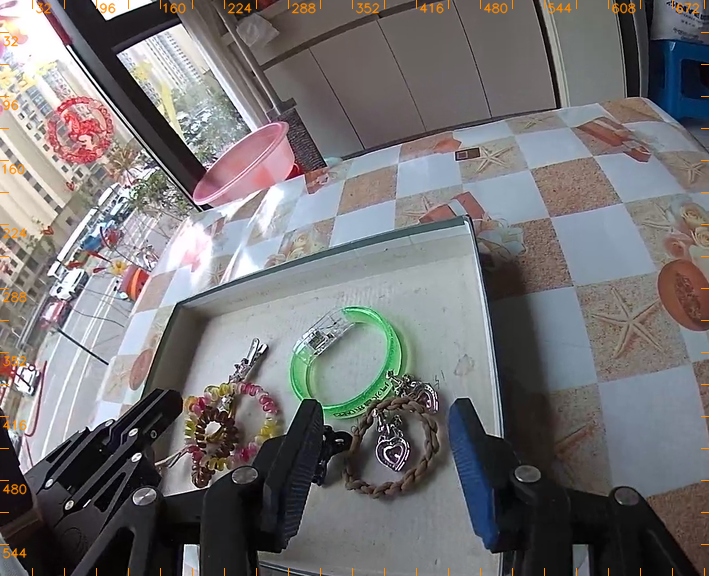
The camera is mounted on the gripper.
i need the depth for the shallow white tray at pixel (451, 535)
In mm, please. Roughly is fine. 134 mm.
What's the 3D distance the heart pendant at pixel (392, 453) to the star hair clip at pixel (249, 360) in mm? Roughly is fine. 139 mm.
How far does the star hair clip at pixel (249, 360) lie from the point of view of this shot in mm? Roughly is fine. 260 mm.
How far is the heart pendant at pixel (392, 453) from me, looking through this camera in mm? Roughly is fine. 171 mm.
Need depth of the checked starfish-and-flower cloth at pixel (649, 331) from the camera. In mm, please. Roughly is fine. 145 mm.
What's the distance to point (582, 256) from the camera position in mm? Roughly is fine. 196 mm.
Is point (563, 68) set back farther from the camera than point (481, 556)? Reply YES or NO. YES.
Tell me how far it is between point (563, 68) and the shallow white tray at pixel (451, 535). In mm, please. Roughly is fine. 1370 mm.
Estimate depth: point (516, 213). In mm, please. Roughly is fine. 246 mm.
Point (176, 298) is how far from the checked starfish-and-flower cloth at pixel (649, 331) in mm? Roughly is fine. 466 mm.
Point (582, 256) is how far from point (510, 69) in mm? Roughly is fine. 1282 mm.
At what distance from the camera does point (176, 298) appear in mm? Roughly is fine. 398 mm.
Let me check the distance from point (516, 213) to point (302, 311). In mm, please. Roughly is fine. 186 mm.
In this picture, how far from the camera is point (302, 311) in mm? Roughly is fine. 278 mm.
